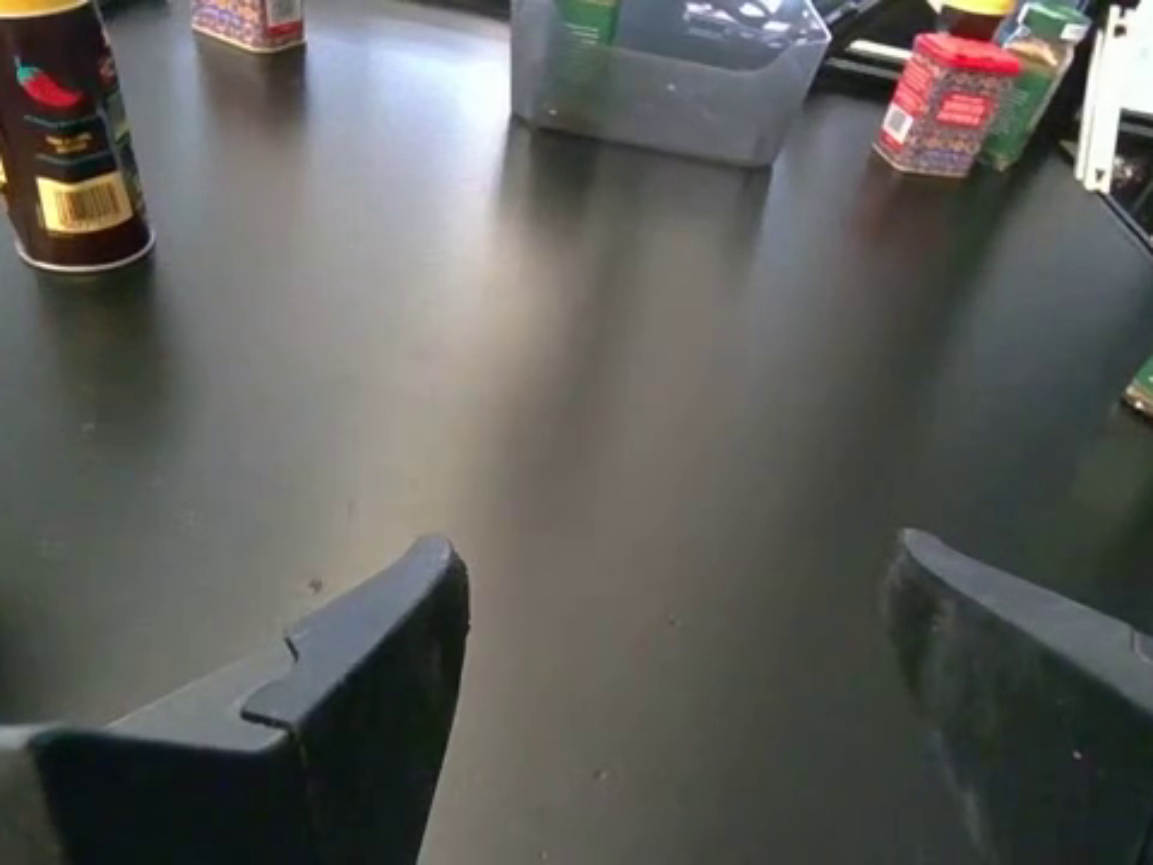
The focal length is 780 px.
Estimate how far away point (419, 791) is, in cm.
8.6
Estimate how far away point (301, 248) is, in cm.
40.9
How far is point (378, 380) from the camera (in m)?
0.342
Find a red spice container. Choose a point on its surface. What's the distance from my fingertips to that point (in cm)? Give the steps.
Where the fingertips would meet: at (674, 583), depth ≈ 11.0 cm
Red spice container: at (962, 70), depth ≈ 59.3 cm
Forward = object depth - fingertip depth = 59.3 - 11.0 = 48.3 cm
Right of the fingertips ≈ 26.7 cm
Down from the fingertips ≈ -30.8 cm
Total distance = √(forward² + right² + down²) = √(48.3² + 26.7² + (-30.8)²) = 63.2 cm
